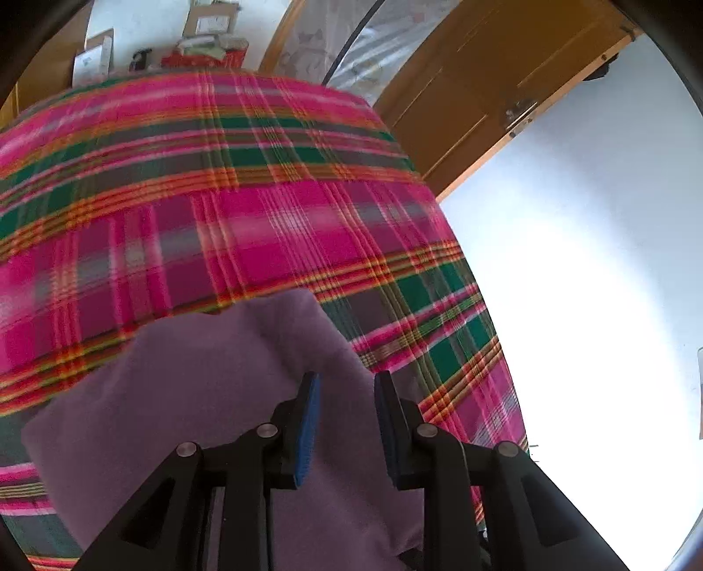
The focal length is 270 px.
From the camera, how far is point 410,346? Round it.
Roughly 0.24 m.
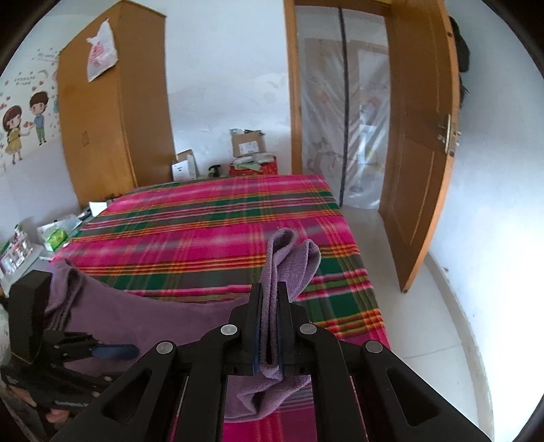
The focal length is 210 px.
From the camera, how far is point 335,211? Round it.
Roughly 0.47 m.
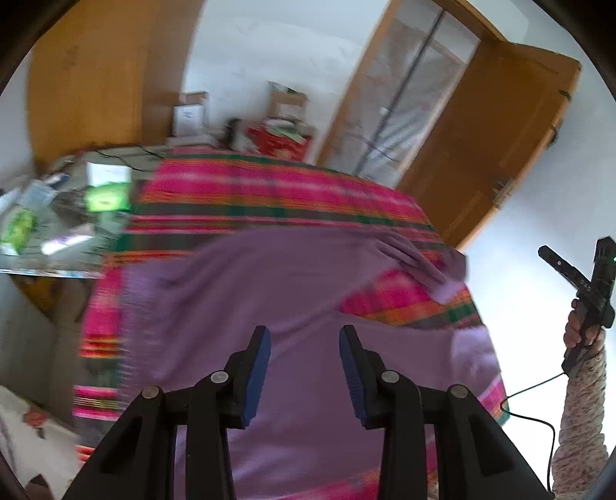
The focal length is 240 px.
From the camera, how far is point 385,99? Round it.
Roughly 1.34 m.
